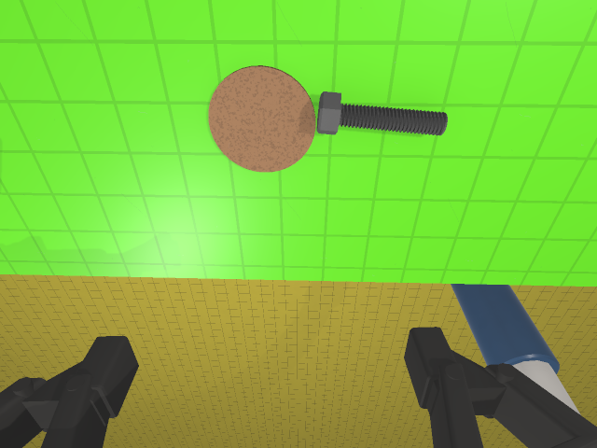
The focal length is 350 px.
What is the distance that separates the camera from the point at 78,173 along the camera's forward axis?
0.354 metres

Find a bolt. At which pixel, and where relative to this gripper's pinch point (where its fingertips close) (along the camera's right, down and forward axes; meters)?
(376, 118), offset (0.074, -0.130, 0.170)

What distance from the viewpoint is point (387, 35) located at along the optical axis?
0.274 meters

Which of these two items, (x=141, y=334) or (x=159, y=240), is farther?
(x=141, y=334)

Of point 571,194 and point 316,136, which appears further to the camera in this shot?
point 571,194

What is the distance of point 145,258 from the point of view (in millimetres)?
420

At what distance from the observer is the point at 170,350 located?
2.033 meters

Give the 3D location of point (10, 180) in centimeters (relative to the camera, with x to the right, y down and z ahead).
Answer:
(-30.0, -4.5, 36.2)

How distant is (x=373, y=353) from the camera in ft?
6.530

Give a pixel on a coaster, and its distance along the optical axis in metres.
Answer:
(262, 119), 0.312 metres

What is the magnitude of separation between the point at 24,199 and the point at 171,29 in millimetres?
253

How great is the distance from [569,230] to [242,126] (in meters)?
0.363

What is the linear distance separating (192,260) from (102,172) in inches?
5.44

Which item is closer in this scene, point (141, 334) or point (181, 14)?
point (181, 14)

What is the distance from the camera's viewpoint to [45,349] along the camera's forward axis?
206.5cm

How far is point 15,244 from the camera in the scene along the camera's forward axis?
41.3 centimetres

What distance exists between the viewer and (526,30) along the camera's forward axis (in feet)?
0.883

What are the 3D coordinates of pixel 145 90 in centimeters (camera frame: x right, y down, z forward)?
(-13.3, -11.7, 30.4)

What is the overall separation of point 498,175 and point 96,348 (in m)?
0.359
